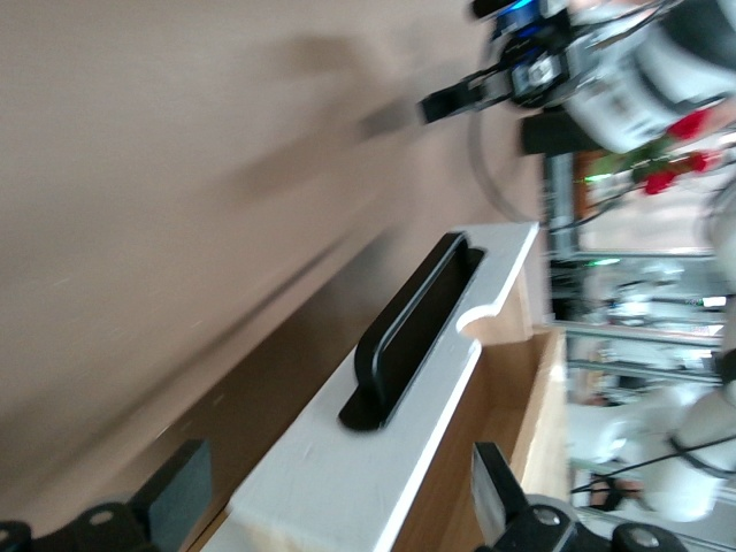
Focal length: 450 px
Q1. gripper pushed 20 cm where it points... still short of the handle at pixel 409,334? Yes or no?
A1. no

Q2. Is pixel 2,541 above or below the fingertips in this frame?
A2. below

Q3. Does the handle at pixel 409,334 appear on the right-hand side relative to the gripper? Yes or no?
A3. yes

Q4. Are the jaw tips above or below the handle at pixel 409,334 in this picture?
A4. below

